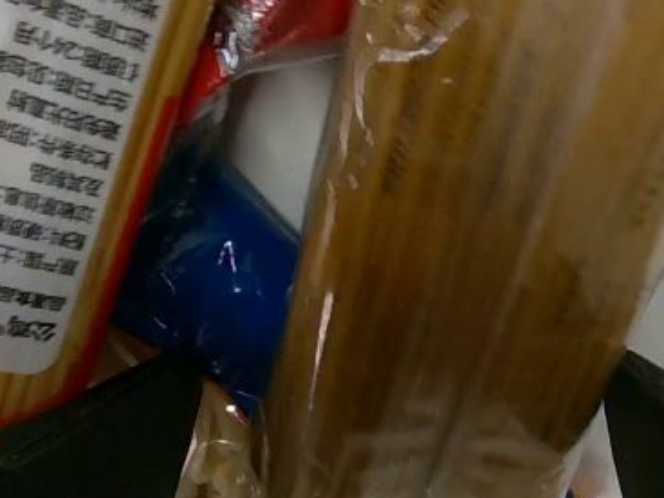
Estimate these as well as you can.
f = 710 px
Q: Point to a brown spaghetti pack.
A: (500, 208)
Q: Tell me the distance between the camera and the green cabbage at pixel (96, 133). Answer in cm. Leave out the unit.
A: Not in this picture.
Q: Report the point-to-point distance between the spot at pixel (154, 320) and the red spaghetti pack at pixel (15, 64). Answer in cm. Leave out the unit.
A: 5.7
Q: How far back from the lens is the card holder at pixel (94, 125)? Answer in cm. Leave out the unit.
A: Can't see any card holder.
